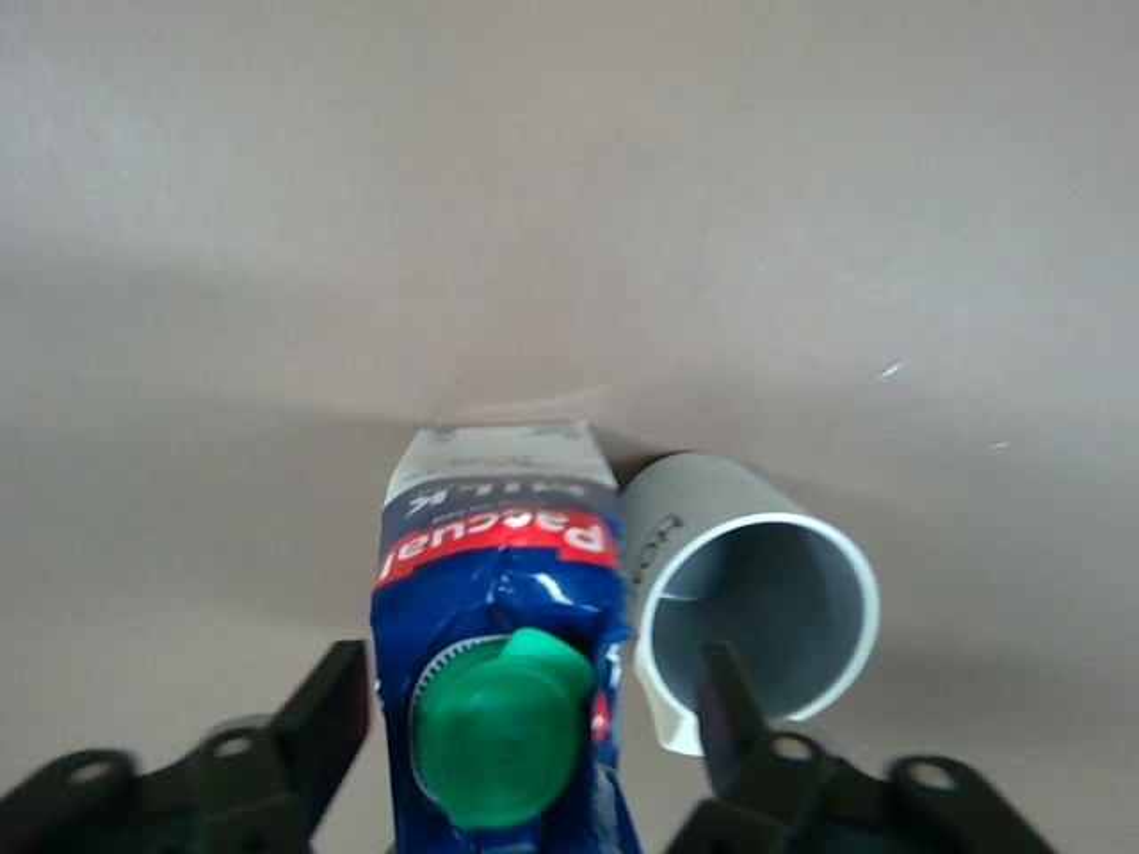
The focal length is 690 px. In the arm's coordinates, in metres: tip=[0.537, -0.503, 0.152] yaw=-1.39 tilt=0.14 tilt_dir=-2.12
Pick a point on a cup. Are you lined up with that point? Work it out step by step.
Cup: pixel (730, 561)
Going straight down, the gripper lands at: (531, 695)
Offset right in the picture: about 0.097 m
Offset up in the picture: about -0.026 m (as if seen from straight overhead; perspective puts the point's pixel above the landing spot)
Picture right, in the arm's axes = (cos(yaw), sin(yaw)) = (cos(-1.39), sin(-1.39)) = (0.180, -0.984)
Picture up, in the arm's axes = (-sin(yaw), cos(yaw)) = (0.984, 0.180)
Move = offset right * picture right + offset up * picture up = 0.097 * (0.180, -0.984) + (-0.026) * (0.984, 0.180) = (-0.008, -0.100) m
Target = tip + move = (0.537, -0.503) + (-0.008, -0.100) = (0.529, -0.603) m
Distance to move = sqrt((-0.008)^2 + (-0.100)^2) = 0.100 m
Lined up (within 0.02 m)? 0.100 >= 0.02, so no
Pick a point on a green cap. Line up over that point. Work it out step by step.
Green cap: pixel (495, 719)
Going straight down, the gripper lands at: (531, 695)
Offset right in the picture: about -0.008 m
Offset up in the picture: about 0.010 m (as if seen from straight overhead; perspective puts the point's pixel below the landing spot)
Picture right, in the arm's axes = (cos(yaw), sin(yaw)) = (cos(-1.39), sin(-1.39)) = (0.180, -0.984)
Picture up, in the arm's axes = (-sin(yaw), cos(yaw)) = (0.984, 0.180)
Move = offset right * picture right + offset up * picture up = -0.008 * (0.180, -0.984) + 0.010 * (0.984, 0.180) = (0.008, 0.010) m
Target = tip + move = (0.537, -0.503) + (0.008, 0.010) = (0.545, -0.493) m
Distance to move = sqrt(0.008^2 + 0.010^2) = 0.013 m
Lined up before moving (within 0.02 m)? 0.013 < 0.02, so yes
